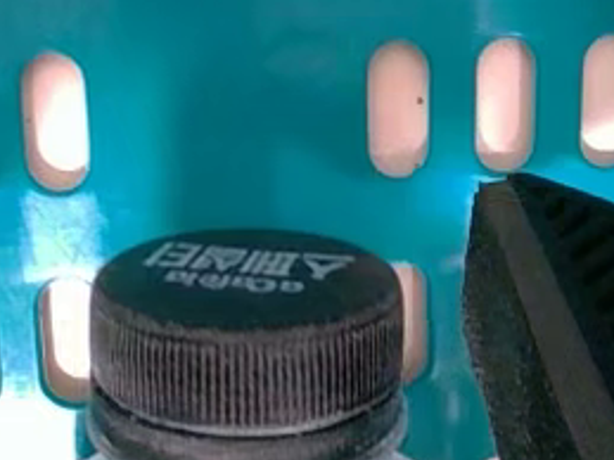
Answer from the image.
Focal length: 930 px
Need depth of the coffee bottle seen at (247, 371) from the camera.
103 millimetres
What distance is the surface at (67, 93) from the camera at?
144 millimetres
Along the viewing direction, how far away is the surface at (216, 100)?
147 millimetres
